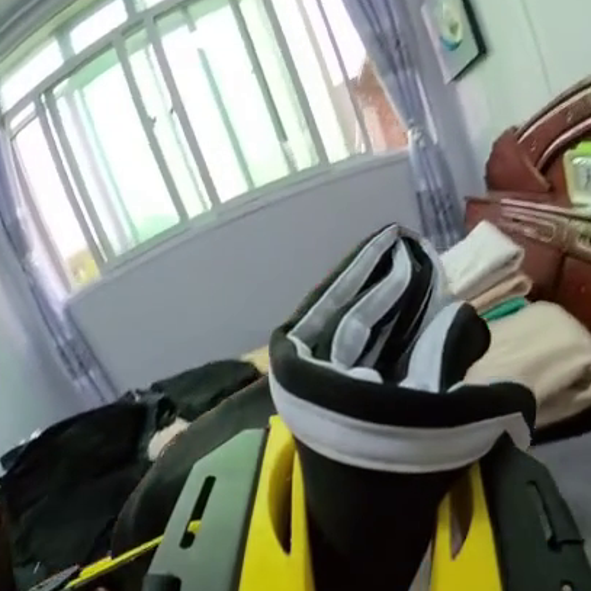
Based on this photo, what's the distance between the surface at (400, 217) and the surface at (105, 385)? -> 213 cm
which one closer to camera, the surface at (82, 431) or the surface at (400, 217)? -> The surface at (82, 431)
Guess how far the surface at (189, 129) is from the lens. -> 241 cm
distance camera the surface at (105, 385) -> 261 cm
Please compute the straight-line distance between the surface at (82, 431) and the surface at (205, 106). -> 196 cm
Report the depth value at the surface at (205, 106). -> 239 cm
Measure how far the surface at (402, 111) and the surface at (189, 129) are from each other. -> 120 cm
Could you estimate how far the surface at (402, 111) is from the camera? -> 213 cm
